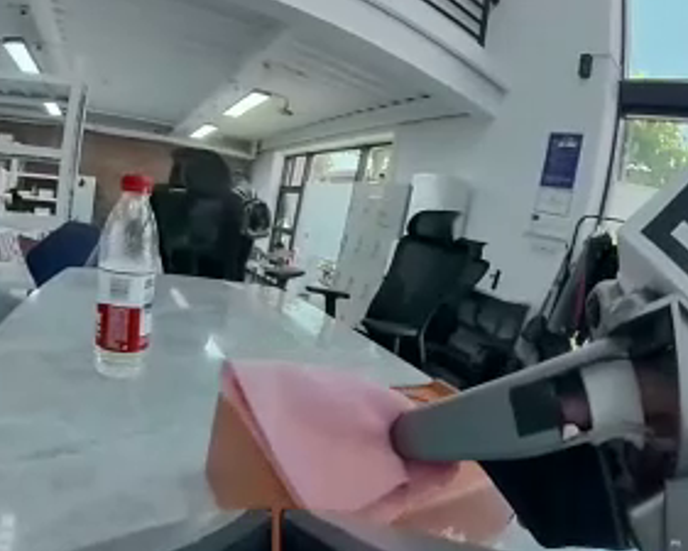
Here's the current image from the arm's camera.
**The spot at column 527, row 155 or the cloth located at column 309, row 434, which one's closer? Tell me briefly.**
The cloth located at column 309, row 434 is the nearer one.

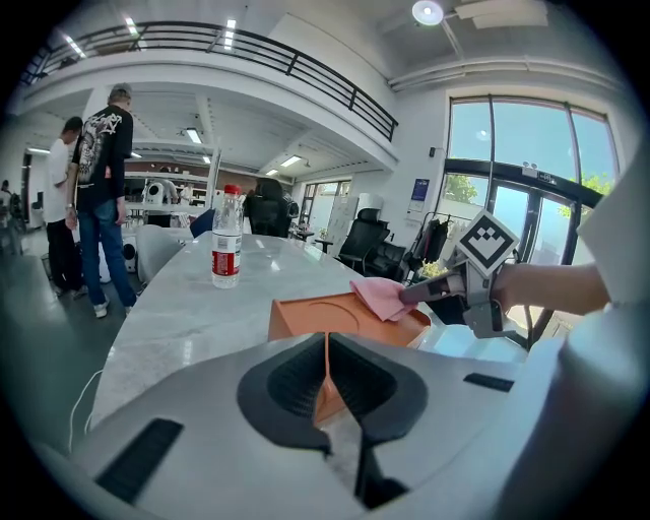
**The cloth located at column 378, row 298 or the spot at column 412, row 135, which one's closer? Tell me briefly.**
The cloth located at column 378, row 298 is the nearer one.

